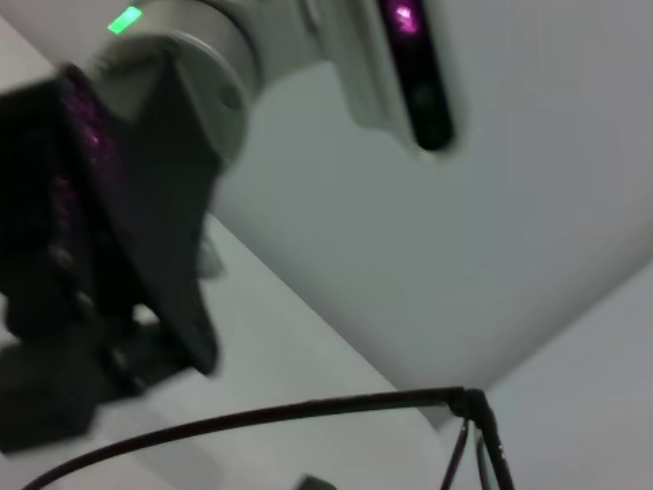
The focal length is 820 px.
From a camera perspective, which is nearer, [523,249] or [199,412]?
[199,412]

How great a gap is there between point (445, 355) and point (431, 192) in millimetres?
173

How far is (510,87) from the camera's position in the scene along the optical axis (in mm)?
678

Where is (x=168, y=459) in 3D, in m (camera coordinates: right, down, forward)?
(-0.088, 0.120, 0.458)

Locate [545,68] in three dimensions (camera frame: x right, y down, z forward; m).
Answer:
(0.178, -0.144, 0.672)

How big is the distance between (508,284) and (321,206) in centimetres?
19.4

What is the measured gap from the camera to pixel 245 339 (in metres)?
0.649

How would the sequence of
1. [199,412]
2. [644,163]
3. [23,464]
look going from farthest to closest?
1. [644,163]
2. [199,412]
3. [23,464]

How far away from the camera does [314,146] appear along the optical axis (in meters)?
0.698

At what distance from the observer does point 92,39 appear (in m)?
0.657

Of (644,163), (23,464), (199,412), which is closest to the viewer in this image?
(23,464)

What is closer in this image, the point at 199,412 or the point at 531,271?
the point at 199,412

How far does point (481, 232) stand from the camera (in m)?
0.741

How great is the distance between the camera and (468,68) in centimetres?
67.2

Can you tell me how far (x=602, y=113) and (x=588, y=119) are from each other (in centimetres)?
1.2

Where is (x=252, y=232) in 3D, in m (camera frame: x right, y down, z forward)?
(-0.066, -0.012, 0.731)

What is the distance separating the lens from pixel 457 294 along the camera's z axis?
2.522ft

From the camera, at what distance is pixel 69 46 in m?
0.651

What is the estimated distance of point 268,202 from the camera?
0.720 meters

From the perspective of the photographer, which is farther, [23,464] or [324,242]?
[324,242]

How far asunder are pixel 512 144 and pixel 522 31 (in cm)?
9.5

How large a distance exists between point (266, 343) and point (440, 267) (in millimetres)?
184

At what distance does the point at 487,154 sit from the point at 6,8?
0.404 metres
